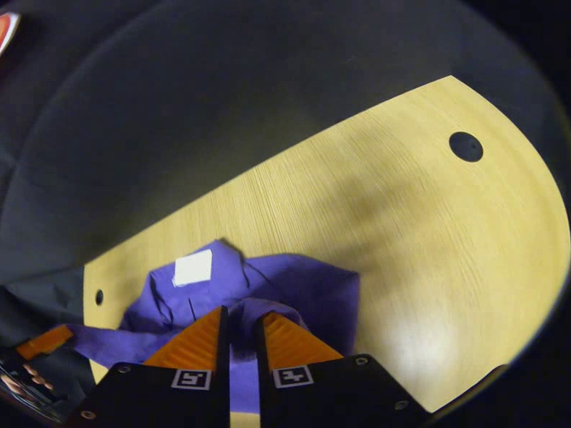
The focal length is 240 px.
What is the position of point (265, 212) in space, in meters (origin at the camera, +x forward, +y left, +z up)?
(0.339, 0.029, 0.003)

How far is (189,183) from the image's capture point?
324 mm

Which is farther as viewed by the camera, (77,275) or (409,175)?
(77,275)

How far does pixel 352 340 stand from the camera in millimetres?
211

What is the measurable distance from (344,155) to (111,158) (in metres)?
0.310

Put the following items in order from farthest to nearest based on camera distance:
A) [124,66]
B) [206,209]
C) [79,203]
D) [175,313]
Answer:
[206,209]
[175,313]
[79,203]
[124,66]

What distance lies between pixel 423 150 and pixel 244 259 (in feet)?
1.036

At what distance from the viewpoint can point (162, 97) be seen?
15.8 cm

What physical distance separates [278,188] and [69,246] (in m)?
0.467

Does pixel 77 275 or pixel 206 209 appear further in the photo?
pixel 77 275

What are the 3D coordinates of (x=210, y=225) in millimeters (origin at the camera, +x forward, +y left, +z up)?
(364, 121, -23)

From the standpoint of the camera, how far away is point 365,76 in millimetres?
232

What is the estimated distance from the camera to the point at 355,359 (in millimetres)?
75

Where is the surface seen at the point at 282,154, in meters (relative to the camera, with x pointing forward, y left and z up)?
(0.363, 0.002, 0.108)

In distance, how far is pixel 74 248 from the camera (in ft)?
1.151

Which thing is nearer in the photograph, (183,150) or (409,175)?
(183,150)

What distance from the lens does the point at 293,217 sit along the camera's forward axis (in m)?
0.319

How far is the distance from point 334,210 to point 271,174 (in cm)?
12.4

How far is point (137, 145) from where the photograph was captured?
0.198 m

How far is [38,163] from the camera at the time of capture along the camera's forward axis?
0.431ft

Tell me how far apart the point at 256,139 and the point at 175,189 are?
15.3 centimetres

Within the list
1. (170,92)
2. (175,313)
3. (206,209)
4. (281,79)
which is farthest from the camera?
(206,209)

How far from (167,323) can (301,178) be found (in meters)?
0.333
